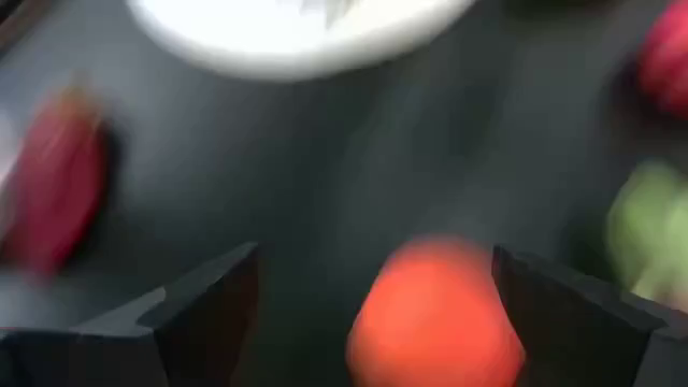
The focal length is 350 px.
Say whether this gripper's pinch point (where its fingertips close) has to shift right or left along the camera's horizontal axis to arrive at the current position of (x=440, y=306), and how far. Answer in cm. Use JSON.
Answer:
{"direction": "right", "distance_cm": 3.0}

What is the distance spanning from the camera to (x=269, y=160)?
24.2cm

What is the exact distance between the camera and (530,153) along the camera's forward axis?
0.766 ft

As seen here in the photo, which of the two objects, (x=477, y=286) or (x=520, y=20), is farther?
(x=520, y=20)

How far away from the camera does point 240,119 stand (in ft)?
0.836

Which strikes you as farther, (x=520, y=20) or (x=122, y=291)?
(x=520, y=20)

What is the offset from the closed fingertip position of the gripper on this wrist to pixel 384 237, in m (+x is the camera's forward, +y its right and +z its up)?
(0.110, 0.013, -0.006)

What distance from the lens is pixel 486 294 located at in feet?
0.514

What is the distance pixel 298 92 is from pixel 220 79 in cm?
6.3

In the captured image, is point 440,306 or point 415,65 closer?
point 440,306

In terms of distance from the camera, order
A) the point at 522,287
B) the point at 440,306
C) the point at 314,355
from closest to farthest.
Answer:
the point at 522,287 → the point at 440,306 → the point at 314,355

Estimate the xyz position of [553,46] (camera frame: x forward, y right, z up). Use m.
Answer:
(0.262, 0.157, 0.114)

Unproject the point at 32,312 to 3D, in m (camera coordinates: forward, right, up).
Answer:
(0.216, -0.197, -0.072)

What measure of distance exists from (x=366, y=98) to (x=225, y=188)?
0.390 feet

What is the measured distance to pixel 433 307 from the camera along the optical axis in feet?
0.485

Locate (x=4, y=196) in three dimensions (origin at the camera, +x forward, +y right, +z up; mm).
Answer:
(235, -233, 0)

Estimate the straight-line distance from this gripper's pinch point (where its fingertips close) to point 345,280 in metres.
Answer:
0.108

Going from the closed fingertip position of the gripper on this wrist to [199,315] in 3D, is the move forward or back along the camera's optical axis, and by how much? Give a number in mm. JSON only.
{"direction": "back", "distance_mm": 39}

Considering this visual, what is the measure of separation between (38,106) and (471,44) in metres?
0.341

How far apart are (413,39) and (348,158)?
114mm

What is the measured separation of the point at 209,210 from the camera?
0.763 feet

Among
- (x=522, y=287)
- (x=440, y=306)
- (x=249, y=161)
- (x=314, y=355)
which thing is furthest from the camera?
(x=249, y=161)

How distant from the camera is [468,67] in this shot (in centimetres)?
26.0

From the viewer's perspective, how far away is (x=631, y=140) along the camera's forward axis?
233mm

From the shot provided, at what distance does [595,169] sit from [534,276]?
0.188 m

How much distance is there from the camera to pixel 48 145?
0.737ft

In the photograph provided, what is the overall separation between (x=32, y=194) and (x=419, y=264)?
238 mm
